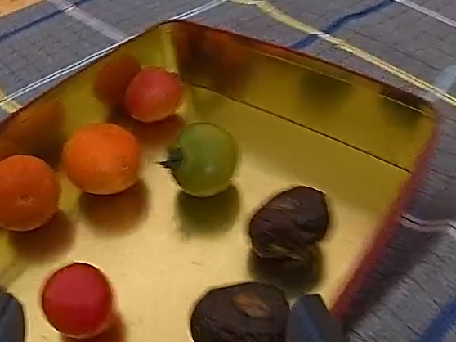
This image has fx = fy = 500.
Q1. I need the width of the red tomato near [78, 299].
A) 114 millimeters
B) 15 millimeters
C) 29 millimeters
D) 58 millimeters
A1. C)

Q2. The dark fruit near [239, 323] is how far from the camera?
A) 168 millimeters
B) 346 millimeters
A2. A)

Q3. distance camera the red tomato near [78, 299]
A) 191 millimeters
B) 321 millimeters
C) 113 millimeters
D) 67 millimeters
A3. A)

